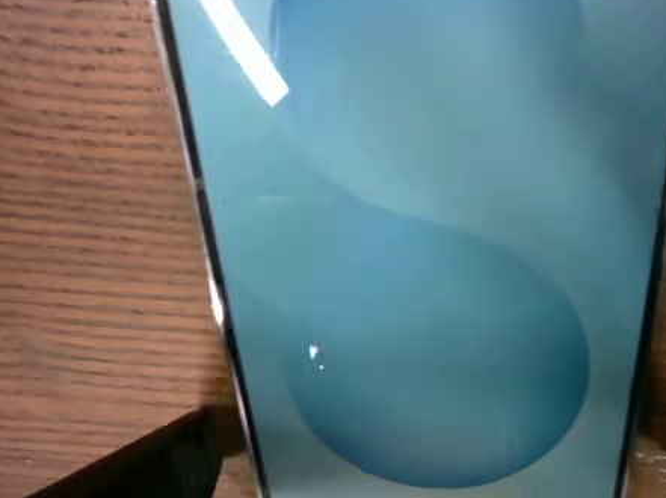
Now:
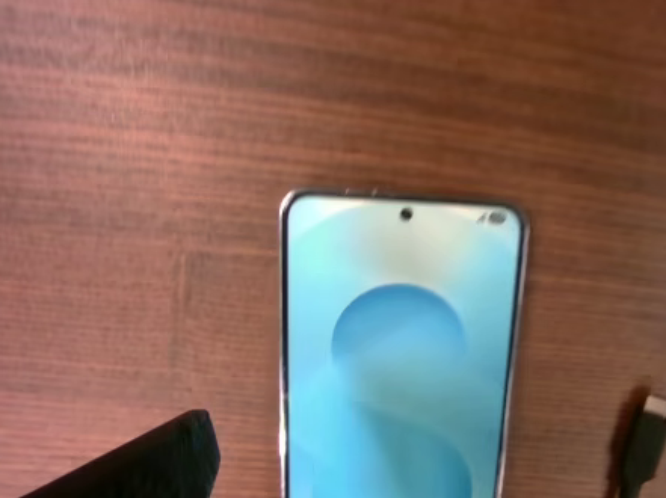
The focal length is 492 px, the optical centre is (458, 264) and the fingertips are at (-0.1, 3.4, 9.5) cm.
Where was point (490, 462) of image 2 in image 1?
[629, 312]
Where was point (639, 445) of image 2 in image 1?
out of view
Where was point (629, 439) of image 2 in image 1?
out of view
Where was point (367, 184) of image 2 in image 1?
out of view
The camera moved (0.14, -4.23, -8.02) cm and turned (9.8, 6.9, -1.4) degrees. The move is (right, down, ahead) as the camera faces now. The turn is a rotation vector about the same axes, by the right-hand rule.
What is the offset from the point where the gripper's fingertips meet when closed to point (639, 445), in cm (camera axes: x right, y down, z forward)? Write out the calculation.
Match in image 1: out of view, so can't triangulate
Estimated depth ≈ 16.4 cm
Right of the camera = (x − centre x) × depth / focal length = (639 − 458) × 16.4 / 492 = 6.0 cm
Down from the camera = (y − centre y) × depth / focal length = (445 − 264) × 16.4 / 492 = 6.0 cm
Offset = (right, down, depth) − fingertips = (6.0, 6.0, 16.4) − (-0.1, 3.4, 9.5) = (6.1, 2.6, 6.9) cm
Between the fingers? no
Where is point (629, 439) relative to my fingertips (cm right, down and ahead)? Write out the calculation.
Match in image 1: out of view, so can't triangulate
Estimated depth ≈ 16.7 cm
Right of the camera = (x − centre x) × depth / focal length = (629 − 458) × 16.7 / 492 = 5.8 cm
Down from the camera = (y − centre y) × depth / focal length = (439 − 264) × 16.7 / 492 = 5.9 cm
Offset = (right, down, depth) − fingertips = (5.8, 5.9, 16.7) − (-0.1, 3.4, 9.5) = (5.9, 2.5, 7.2) cm
Between the fingers? no
